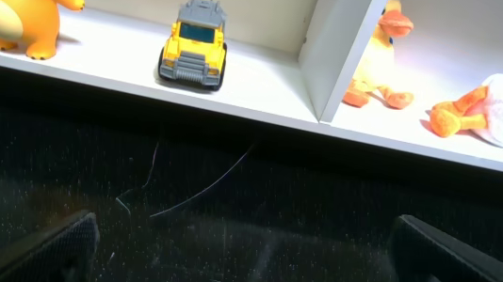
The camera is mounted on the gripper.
### If the yellow truck were picked up and set down at the yellow duck plush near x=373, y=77, which way would it have moved across the image: left or right?
right

### Is the yellow truck skinnier than 10 centimeters?
yes

